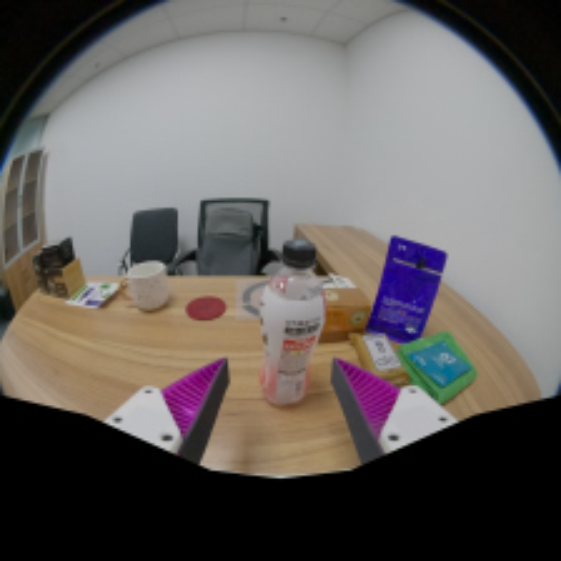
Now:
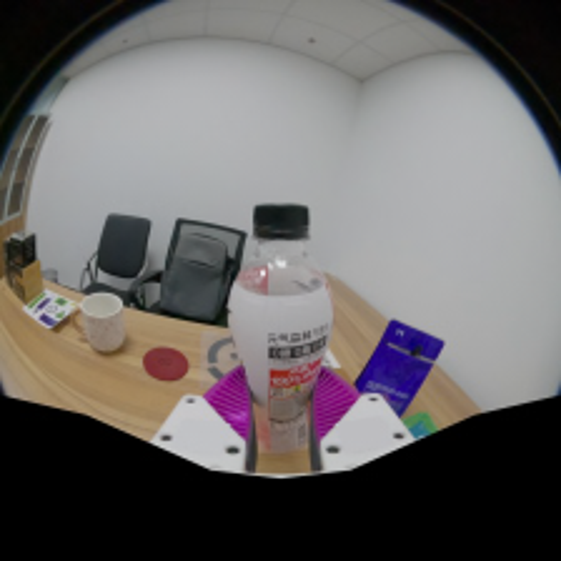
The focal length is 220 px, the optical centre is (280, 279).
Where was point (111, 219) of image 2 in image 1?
[137, 216]
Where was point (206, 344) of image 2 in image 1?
[241, 289]
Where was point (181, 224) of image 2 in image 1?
[206, 204]
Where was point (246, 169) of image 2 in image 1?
[256, 143]
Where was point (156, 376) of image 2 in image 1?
[198, 318]
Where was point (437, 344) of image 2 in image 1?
[440, 256]
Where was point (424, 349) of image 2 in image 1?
[429, 261]
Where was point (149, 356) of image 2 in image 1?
[190, 305]
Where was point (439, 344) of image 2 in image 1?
[442, 256]
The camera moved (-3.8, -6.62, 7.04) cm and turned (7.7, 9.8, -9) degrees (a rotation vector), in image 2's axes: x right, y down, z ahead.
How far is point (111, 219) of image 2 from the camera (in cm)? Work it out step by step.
In image 1: (137, 216)
Lens distortion: too large to triangulate
Depth ≈ 104.6 cm
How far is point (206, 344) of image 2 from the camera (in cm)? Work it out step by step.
In image 1: (241, 289)
Lens distortion: too large to triangulate
Depth ≈ 43.5 cm
